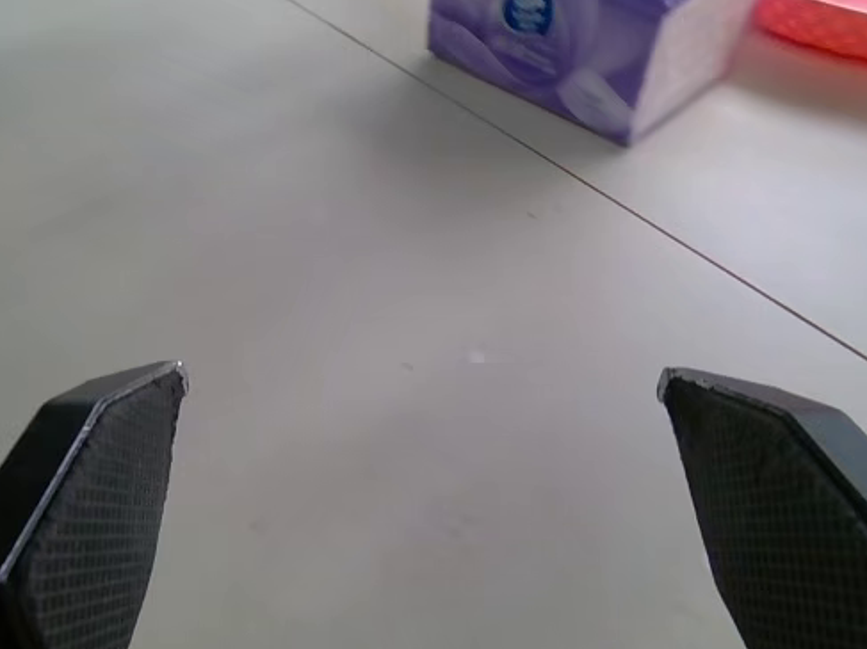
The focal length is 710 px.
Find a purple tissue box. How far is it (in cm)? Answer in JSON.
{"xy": [597, 16], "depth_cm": 27.1}
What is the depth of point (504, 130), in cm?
32.5
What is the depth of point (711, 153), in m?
0.302
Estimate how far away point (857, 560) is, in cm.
6.3
